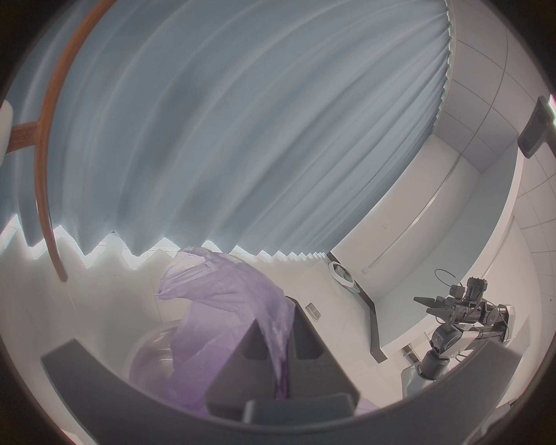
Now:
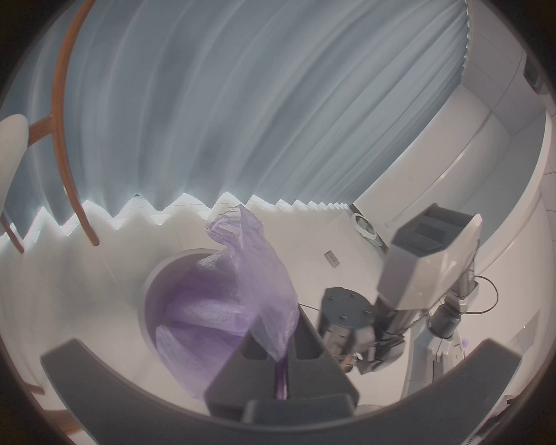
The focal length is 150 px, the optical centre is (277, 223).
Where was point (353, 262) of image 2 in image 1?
[333, 312]
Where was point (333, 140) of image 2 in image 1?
[317, 196]
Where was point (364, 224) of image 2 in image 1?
[341, 271]
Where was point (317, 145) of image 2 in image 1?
[303, 201]
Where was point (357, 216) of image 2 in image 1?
[335, 264]
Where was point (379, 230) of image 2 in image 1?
[356, 277]
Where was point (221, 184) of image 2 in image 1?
[205, 232]
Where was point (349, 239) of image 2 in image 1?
[328, 288]
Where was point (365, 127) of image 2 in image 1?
[346, 184]
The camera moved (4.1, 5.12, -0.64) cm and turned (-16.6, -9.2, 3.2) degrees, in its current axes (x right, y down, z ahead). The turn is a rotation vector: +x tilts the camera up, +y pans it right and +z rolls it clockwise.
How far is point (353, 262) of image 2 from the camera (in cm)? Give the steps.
In image 1: (333, 312)
Lens distortion: too large to triangulate
Depth by eye ≈ 113.6 cm
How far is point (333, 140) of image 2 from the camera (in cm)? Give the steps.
In image 1: (317, 196)
Lens distortion: too large to triangulate
Depth by eye ≈ 75.3 cm
